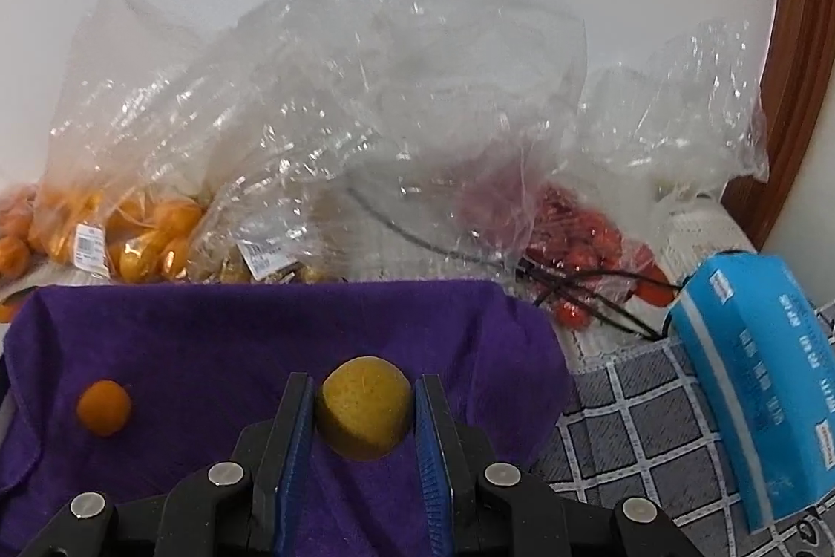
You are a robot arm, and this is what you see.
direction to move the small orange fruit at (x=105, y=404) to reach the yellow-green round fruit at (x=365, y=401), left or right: right
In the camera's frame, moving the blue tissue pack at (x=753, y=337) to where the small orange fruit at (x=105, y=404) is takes 348 millimetres to the left, 40 millimetres down and 48 millimetres forward.
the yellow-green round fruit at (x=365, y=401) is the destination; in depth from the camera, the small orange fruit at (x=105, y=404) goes closer
